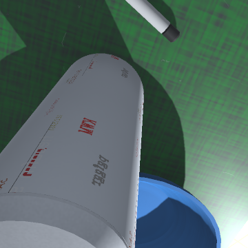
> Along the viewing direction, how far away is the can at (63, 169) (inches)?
3.2 inches
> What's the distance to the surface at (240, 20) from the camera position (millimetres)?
168 millimetres
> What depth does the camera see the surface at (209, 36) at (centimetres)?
17.4 centimetres
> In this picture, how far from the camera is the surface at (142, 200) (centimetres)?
23.6 centimetres
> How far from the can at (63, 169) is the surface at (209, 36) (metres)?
0.133 metres
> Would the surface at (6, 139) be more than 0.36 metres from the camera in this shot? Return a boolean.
false
